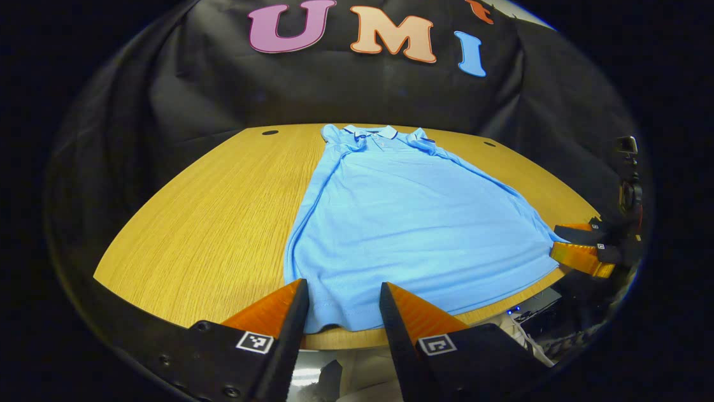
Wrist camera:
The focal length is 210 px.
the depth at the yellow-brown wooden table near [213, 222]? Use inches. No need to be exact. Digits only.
7

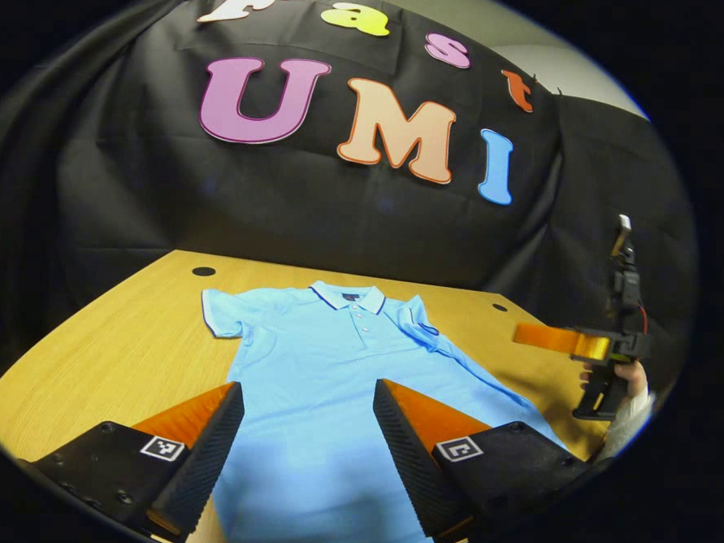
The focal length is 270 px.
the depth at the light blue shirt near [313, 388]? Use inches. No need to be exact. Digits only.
10

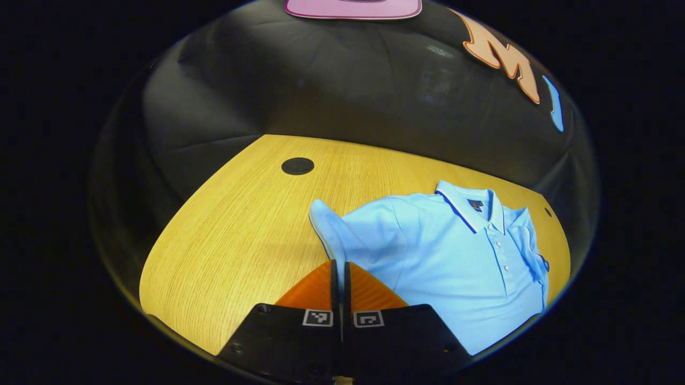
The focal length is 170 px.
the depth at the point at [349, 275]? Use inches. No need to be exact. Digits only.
5

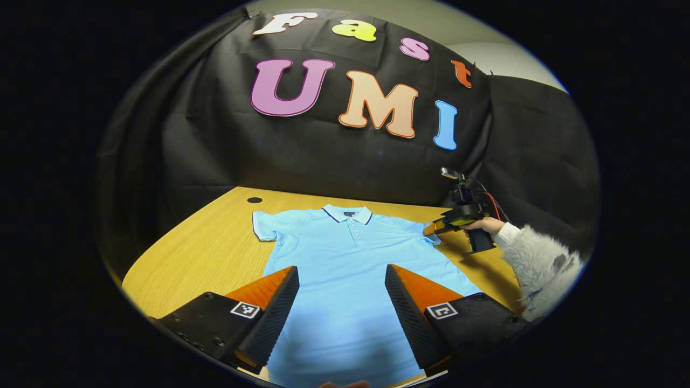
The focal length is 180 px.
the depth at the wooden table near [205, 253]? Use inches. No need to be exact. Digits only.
8

